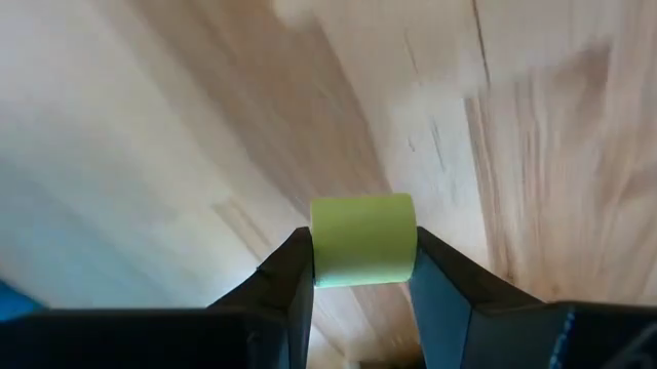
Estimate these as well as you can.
- Does the gap between the lens and the spot at (246,187) exceed 0.072 metres?
- Yes.
- Could you tell me how far apart the yellow-green block at (361,238) and the spot at (566,58) really are? Tell me briefly.
- Somewhere around 0.084 metres.
- Is the camera closer to the spot at (607,337) than to the yellow-green block at (361,238)?
- Yes.
